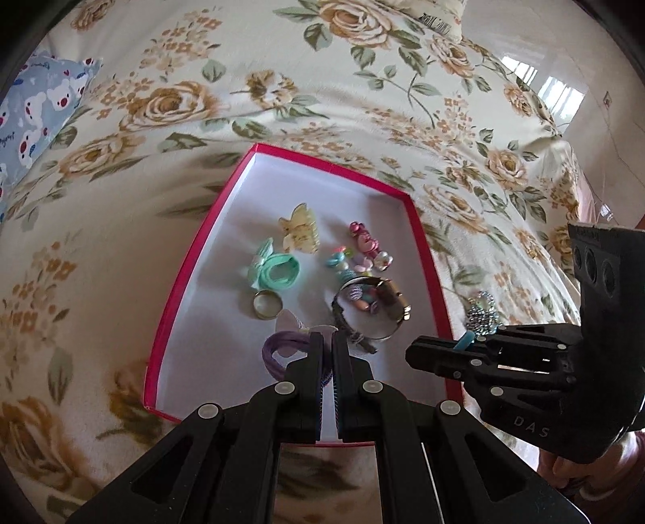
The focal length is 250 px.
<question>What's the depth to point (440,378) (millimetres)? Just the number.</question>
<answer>184</answer>
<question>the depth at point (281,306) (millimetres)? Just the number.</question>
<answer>181</answer>
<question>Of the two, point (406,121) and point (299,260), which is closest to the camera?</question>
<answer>point (299,260)</answer>
